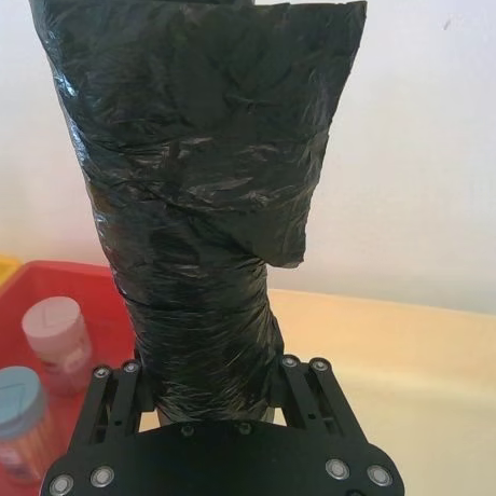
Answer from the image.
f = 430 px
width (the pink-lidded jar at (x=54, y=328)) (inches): 1.7
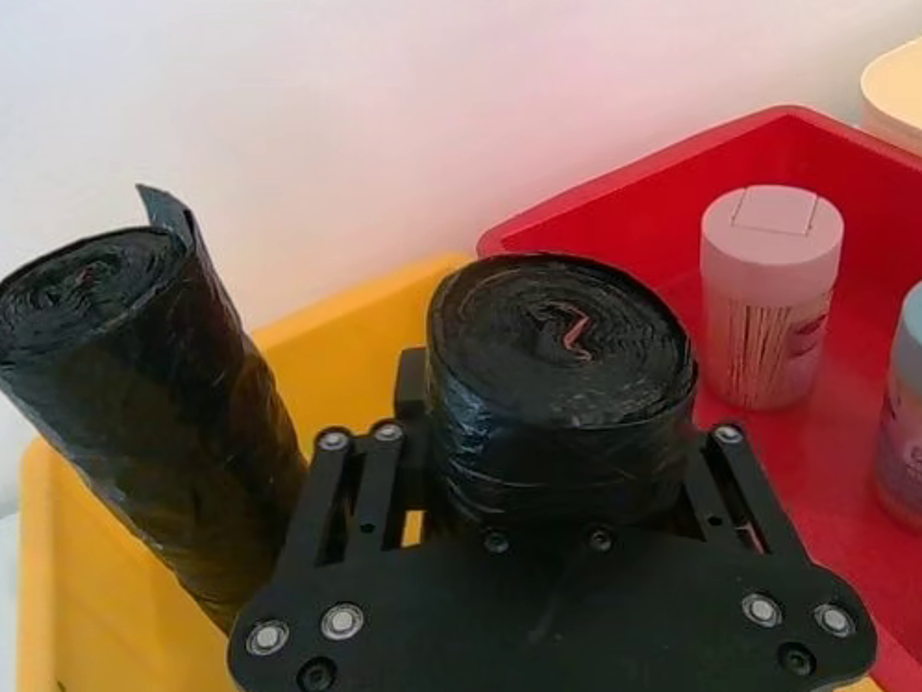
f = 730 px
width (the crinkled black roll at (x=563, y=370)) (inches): 1.9
